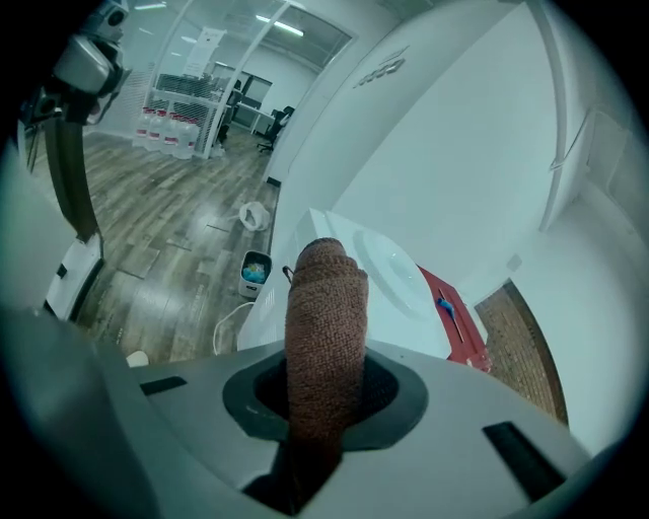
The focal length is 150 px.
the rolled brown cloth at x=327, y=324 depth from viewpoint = 0.05 metres.
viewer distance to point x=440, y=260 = 0.81 metres.
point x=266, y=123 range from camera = 3.38 metres.
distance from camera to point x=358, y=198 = 0.45 metres.
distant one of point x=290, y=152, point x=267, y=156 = Point x=267, y=156.
